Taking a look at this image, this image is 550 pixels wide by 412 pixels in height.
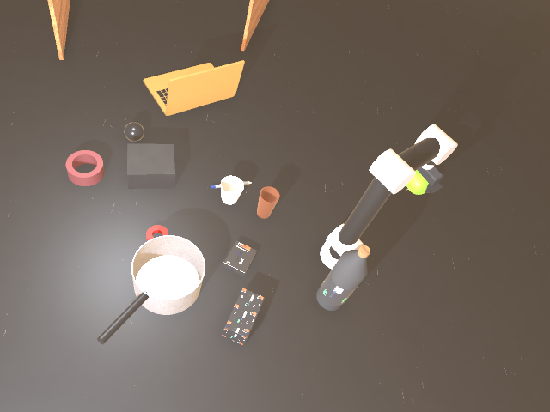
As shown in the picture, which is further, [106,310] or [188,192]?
[188,192]

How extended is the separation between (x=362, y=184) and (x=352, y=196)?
0.08 m

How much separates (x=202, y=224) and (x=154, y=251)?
200 millimetres

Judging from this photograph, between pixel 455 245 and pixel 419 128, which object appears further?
pixel 419 128

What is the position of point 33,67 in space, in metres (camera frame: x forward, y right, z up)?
(1.788, -0.904, 0.519)

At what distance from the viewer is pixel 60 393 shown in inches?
47.35

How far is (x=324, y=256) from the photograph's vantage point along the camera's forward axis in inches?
61.15

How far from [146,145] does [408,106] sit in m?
1.17

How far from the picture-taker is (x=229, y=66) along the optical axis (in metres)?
1.74

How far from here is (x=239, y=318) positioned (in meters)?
1.33

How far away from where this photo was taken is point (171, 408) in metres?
1.24

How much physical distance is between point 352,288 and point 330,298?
9.5 centimetres

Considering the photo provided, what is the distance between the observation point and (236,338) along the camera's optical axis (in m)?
1.34

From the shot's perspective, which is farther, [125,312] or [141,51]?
[141,51]

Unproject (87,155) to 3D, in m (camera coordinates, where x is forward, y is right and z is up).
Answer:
(1.568, -0.615, 0.165)

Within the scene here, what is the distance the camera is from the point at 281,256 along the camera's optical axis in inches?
61.29

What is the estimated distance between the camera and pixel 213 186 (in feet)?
5.38
